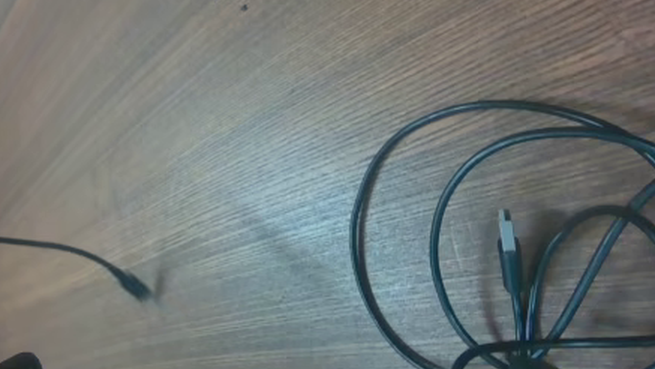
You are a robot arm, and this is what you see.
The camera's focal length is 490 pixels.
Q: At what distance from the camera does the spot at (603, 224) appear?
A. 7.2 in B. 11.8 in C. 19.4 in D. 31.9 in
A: A
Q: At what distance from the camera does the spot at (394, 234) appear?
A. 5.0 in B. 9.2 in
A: B
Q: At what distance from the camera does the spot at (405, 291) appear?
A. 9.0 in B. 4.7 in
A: A
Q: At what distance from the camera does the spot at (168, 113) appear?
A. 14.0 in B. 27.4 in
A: A
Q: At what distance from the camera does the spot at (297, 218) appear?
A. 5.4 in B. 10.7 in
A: B
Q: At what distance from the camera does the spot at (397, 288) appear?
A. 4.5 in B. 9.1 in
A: B
